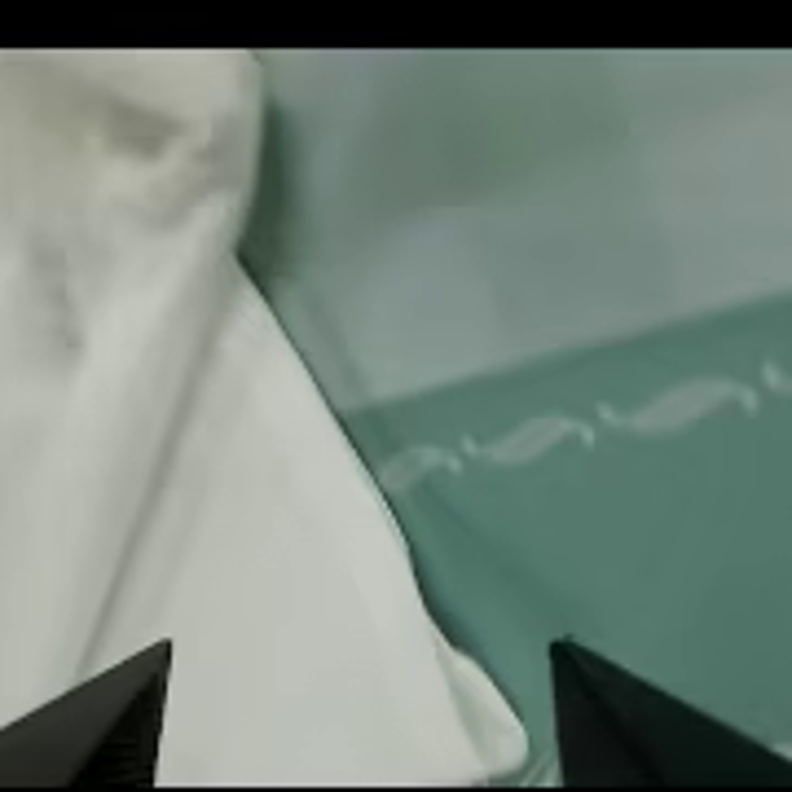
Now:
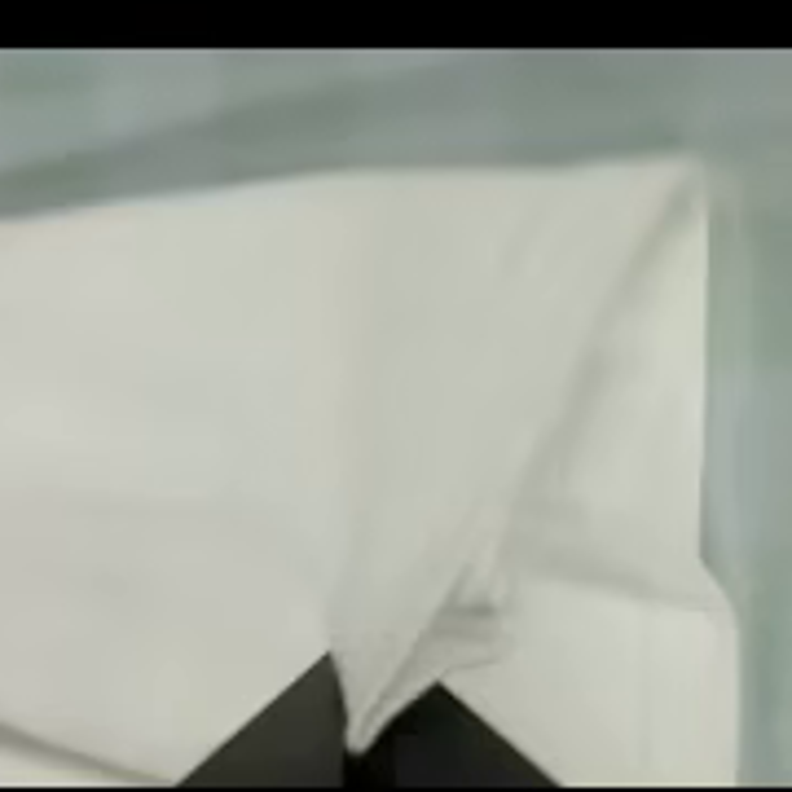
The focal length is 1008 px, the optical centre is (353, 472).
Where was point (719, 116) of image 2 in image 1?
out of view
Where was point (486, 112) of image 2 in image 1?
out of view
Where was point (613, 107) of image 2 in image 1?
out of view
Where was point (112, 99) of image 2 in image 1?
out of view
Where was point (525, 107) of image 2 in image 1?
out of view
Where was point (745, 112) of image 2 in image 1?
out of view
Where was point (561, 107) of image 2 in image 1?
out of view
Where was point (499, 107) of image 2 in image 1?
out of view
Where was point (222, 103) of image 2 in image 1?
out of view
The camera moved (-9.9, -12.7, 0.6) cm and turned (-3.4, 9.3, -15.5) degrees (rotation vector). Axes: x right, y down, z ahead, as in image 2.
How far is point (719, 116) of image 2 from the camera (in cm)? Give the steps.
Match in image 1: out of view, so can't triangulate
Depth ≈ 21.1 cm
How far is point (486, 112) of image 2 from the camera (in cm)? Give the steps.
Match in image 1: out of view, so can't triangulate
Depth ≈ 23.3 cm
